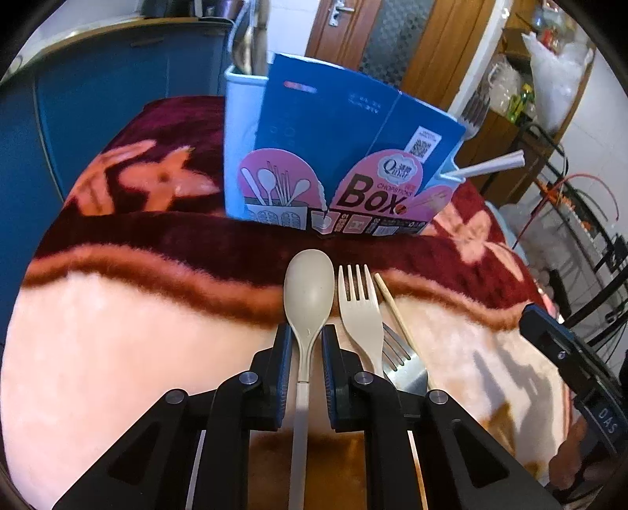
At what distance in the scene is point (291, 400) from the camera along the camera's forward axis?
106 millimetres

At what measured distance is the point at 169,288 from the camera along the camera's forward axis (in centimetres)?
12.5

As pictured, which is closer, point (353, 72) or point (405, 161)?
point (353, 72)

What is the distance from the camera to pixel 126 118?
43.4 centimetres

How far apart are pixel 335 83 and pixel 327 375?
0.426 feet

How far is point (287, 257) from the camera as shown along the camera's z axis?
0.513ft

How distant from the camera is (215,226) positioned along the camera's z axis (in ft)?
0.52

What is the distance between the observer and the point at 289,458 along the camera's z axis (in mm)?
90

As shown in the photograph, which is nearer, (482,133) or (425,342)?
(425,342)

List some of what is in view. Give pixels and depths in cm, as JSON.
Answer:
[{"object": "chopstick", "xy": [393, 310], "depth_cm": 14.9}, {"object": "beige spoon", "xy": [308, 298], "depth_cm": 12.8}, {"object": "beige fork", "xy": [361, 310], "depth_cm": 14.4}, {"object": "metal fork", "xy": [404, 361], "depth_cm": 12.7}, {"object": "blanket", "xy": [118, 353], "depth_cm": 9.5}, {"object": "box", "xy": [345, 157], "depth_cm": 12.6}]

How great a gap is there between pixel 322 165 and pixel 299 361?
106mm

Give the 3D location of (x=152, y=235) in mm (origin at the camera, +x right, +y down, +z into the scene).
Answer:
(-107, -22, 141)

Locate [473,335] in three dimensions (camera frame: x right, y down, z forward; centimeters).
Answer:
(13.1, 5.3, 15.6)

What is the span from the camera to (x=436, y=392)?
0.219 ft

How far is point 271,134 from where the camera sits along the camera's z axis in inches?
4.54

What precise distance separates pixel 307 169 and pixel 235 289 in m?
0.08

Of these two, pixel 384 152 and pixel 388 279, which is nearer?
pixel 384 152

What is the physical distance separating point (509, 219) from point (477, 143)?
0.60 m
